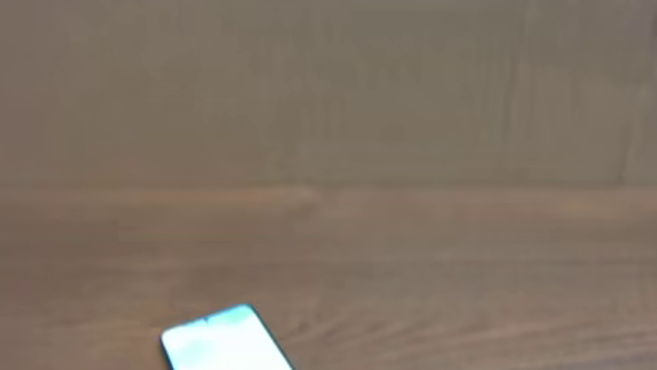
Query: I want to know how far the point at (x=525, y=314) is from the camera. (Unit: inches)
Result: roughly 16.6 in
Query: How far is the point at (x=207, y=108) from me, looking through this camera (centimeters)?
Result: roughly 62.4 cm
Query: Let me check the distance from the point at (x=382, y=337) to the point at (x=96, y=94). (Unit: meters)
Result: roughly 0.432 m
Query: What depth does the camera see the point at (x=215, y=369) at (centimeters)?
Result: roughly 37.0 cm
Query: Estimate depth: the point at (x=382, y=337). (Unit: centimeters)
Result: roughly 40.6 cm
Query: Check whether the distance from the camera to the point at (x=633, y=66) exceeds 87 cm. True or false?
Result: false
